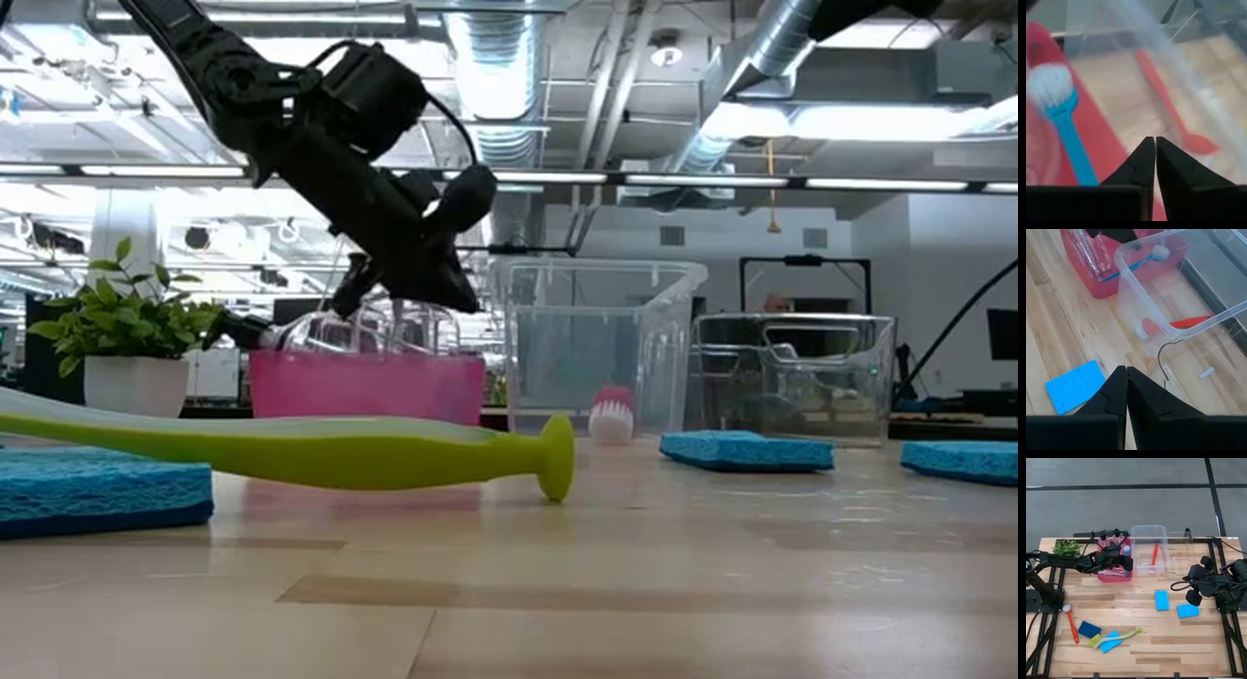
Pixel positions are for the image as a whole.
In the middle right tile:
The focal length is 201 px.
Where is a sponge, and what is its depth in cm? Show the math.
Pixel: (1082, 386)
Edge pixels: (1051, 400), (1103, 374)
Span in pixels = √((1103 - 1051)² + (400 - 374)²) = 58 px
True span ≈ 10.3 cm
Depth = focal length × true span / span in pixels = 201 × 10.3 / 58 = 35.7 cm
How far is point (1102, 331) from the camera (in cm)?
42.7
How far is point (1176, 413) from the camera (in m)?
0.059
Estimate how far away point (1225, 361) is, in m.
0.431
